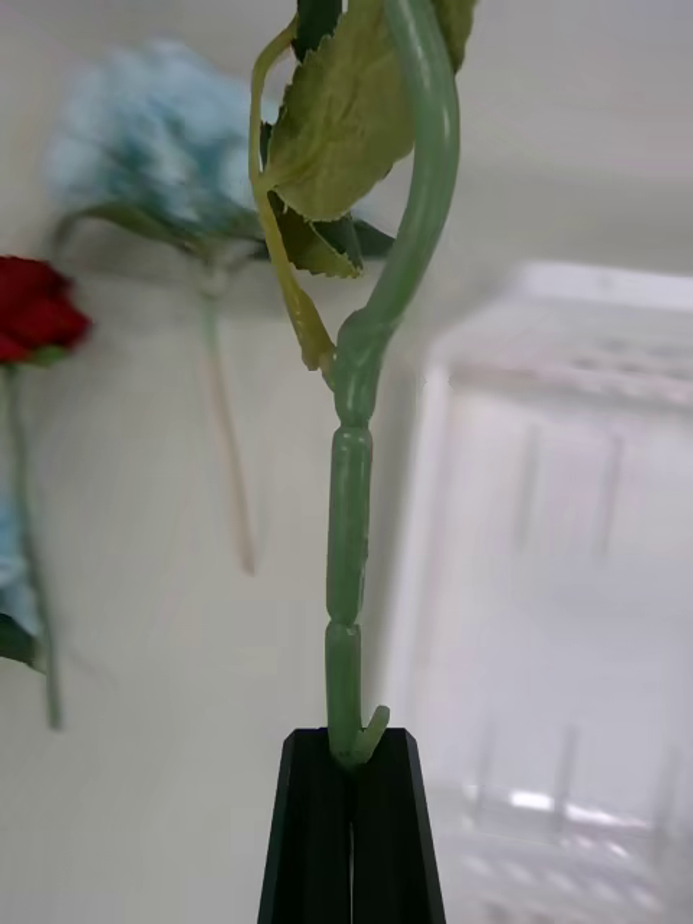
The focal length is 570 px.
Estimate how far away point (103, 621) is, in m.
0.380
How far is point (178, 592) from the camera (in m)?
0.374
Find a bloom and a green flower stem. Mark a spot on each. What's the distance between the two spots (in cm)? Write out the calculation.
Bloom: pixel (35, 306), depth ≈ 32.5 cm
Green flower stem: pixel (54, 687), depth ≈ 38.5 cm
Offset in the image plane ≈ 24.5 cm
Depth offset = 38.5 - 32.5 = 6.0 cm
Straight-line distance = sqrt(offset in the image plane^2 + depth offset^2) = sqrt(24.5^2 + 6.0^2) = 25.2 cm
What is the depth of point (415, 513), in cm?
35.5
